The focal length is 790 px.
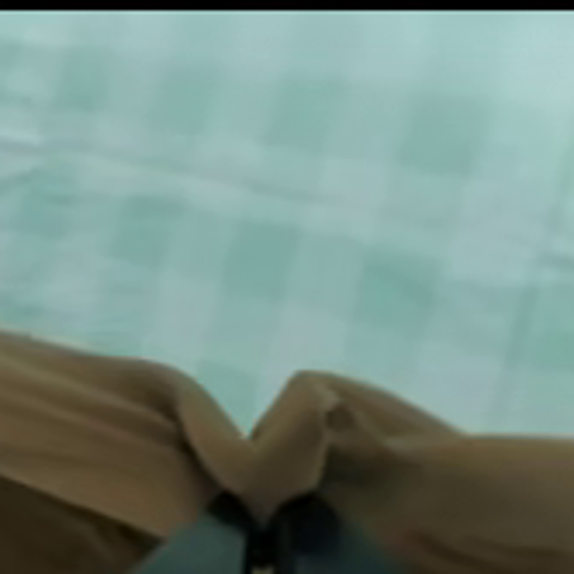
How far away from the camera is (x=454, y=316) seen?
0.38 m

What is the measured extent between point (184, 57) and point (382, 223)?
0.521 ft

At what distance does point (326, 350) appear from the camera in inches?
16.13

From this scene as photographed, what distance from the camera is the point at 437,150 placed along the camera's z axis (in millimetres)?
397

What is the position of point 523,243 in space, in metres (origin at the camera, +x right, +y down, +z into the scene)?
(0.110, -0.020, 0.375)

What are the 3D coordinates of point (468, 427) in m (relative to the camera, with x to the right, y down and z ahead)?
(0.086, 0.067, 0.376)

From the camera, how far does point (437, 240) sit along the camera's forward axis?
1.285 feet

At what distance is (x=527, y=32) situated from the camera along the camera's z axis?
386mm

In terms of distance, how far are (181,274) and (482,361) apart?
175 mm

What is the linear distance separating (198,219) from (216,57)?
0.09 m

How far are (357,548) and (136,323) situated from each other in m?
0.33

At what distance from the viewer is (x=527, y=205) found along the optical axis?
376 millimetres

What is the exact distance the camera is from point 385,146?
16.06 inches

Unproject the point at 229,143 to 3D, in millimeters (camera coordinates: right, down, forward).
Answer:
(-32, -80, 446)

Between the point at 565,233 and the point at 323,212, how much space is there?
0.392 ft

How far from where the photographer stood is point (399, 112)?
1.336 ft

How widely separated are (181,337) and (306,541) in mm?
306

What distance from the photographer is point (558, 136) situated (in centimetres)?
37.4
